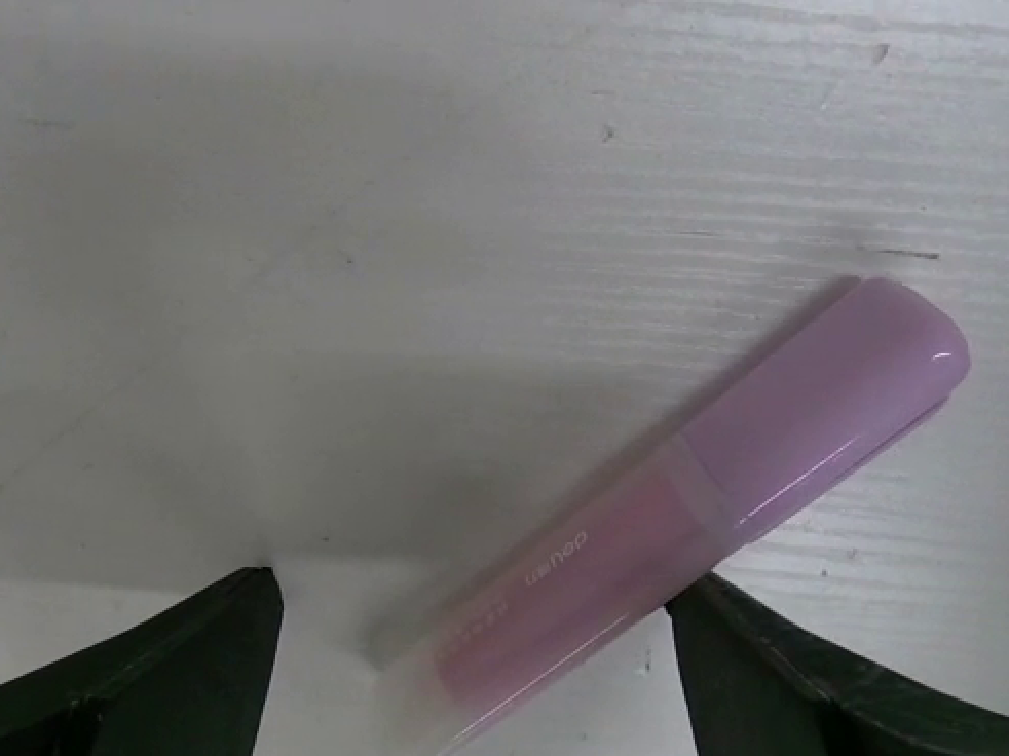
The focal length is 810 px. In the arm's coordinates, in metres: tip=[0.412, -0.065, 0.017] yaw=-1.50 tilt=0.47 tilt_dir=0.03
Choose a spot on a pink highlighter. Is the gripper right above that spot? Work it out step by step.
Pink highlighter: pixel (876, 360)
Going straight down, the gripper lands at: (473, 581)
Error right in the picture ≈ 0.062 m
Error up in the picture ≈ 0.044 m
Picture right, in the arm's axes = (cos(yaw), sin(yaw)) = (cos(-1.50), sin(-1.50)) = (0.071, -0.997)
Picture up, in the arm's axes = (-sin(yaw), cos(yaw)) = (0.997, 0.071)
Move = error right · picture right + error up · picture up = 0.062 · (0.071, -0.997) + 0.044 · (0.997, 0.071) = (0.048, -0.059) m
New position = tip + move = (0.412, -0.065) + (0.048, -0.059) = (0.460, -0.124) m
Distance to move = √(0.048² + (-0.059)²) = 0.076 m
Lined up (within 0.02 m)? 0.076 ≥ 0.02, so no
